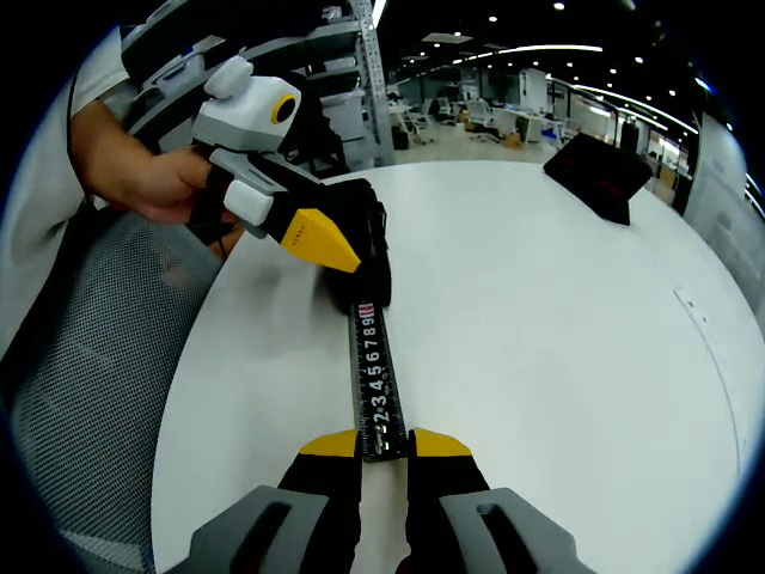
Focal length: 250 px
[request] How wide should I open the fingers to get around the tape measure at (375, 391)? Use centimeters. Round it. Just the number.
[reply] 2
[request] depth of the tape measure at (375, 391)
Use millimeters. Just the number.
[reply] 128
